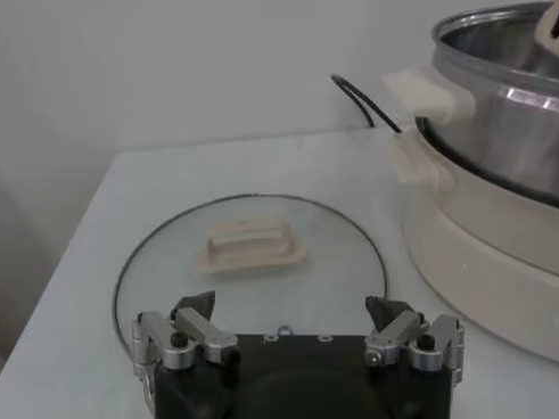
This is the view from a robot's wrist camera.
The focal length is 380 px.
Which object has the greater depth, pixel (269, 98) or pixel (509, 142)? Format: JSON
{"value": "pixel (269, 98)"}
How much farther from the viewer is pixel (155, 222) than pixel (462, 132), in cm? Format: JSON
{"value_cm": 19.2}
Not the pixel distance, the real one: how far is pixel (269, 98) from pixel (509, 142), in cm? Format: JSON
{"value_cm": 41.4}
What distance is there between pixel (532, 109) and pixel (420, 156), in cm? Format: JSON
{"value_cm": 9.6}
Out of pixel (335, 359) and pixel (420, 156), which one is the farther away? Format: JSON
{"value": "pixel (420, 156)"}
